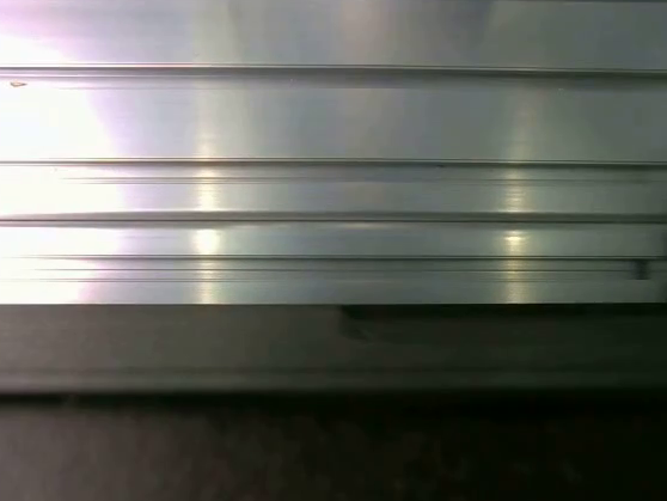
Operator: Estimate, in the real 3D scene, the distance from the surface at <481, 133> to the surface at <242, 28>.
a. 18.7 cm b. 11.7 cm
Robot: b
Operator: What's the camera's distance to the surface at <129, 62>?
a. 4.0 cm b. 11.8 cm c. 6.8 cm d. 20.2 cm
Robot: d
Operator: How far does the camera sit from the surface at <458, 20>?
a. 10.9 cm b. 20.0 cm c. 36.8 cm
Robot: b
